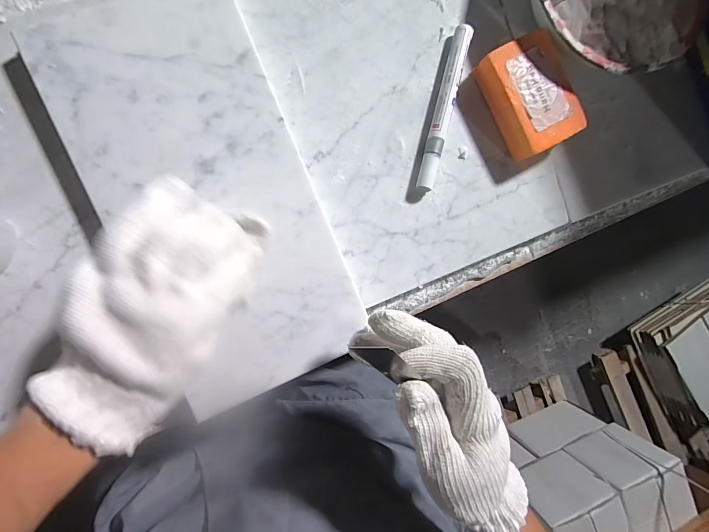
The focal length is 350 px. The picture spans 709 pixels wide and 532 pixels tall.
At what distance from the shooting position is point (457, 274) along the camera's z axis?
0.332 metres

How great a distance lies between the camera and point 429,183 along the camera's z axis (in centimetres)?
30.1

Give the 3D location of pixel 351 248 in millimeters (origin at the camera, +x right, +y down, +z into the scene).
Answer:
(-3, -16, 301)

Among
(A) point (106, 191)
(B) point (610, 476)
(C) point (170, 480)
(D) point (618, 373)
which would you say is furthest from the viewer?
(D) point (618, 373)

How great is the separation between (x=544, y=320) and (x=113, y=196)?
1.352 m

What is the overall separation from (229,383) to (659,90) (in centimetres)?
51.5

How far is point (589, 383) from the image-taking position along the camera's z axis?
1278 millimetres

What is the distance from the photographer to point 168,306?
0.191 metres

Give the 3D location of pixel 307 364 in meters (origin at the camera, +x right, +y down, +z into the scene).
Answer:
(-0.037, 0.078, 0.276)

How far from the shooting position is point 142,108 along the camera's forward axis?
251mm

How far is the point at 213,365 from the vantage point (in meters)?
0.263

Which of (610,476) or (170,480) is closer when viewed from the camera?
(170,480)

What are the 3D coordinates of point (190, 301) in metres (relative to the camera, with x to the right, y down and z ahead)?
(-0.095, 0.020, 0.200)

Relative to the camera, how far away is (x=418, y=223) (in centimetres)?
31.2

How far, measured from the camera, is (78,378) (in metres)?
0.193

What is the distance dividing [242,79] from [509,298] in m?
1.183

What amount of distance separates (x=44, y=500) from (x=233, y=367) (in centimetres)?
11.9

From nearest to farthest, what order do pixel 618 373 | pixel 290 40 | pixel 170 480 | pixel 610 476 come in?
pixel 290 40 < pixel 170 480 < pixel 610 476 < pixel 618 373

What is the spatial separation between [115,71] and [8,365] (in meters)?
0.230

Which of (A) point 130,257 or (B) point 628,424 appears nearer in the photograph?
(A) point 130,257

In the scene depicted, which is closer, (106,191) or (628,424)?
(106,191)

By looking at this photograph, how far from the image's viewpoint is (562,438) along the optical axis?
100.0 cm

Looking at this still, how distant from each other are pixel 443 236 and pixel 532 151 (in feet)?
0.336
